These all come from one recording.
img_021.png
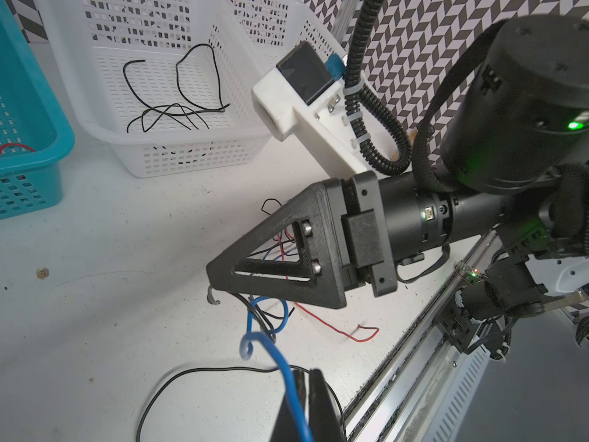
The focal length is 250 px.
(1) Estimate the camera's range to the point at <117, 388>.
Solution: 24.5 centimeters
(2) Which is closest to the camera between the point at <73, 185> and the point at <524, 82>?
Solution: The point at <524, 82>
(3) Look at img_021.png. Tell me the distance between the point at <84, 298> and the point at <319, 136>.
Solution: 30.9 centimeters
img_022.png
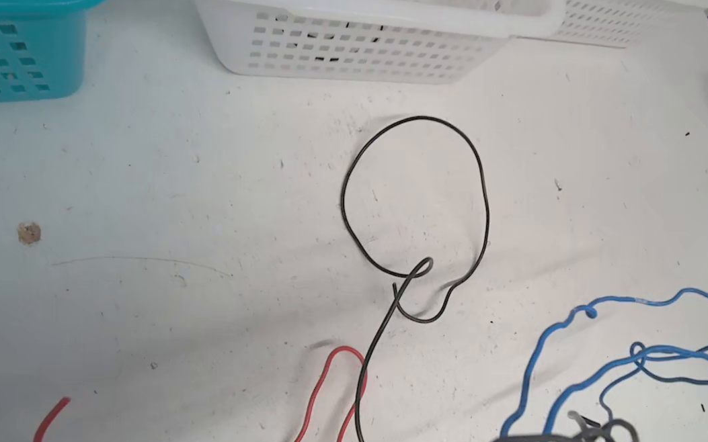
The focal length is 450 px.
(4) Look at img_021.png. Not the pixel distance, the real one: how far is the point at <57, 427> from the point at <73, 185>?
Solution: 26.3 centimeters
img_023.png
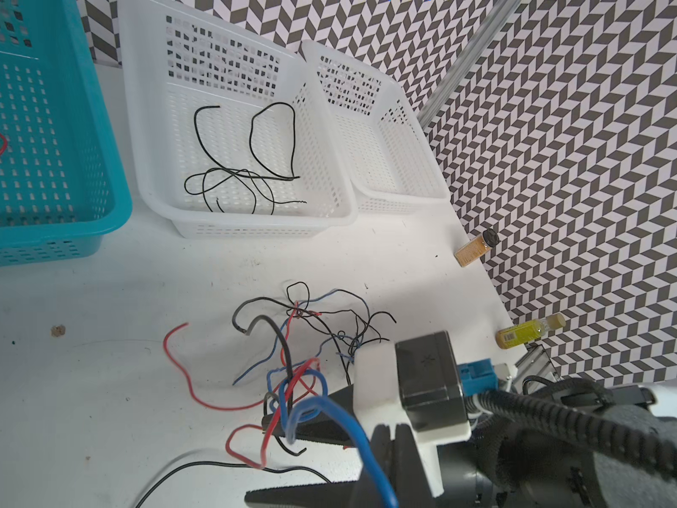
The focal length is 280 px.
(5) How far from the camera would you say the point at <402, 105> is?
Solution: 70.5 centimeters
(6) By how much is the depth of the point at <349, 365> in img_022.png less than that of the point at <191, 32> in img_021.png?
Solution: 24.7 centimeters
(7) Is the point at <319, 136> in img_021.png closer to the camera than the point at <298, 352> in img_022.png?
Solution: Yes
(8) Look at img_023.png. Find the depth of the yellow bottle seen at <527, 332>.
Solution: 54.2 centimeters
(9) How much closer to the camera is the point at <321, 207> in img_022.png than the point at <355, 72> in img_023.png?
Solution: 34.4 centimeters
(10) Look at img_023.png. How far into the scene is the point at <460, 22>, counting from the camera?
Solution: 68.6 centimeters
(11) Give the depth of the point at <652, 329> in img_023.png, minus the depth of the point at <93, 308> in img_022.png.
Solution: 19.6 centimeters
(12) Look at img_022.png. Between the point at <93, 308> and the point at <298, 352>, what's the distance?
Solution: 11.6 centimeters
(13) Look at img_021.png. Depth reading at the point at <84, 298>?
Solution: 27.8 centimeters
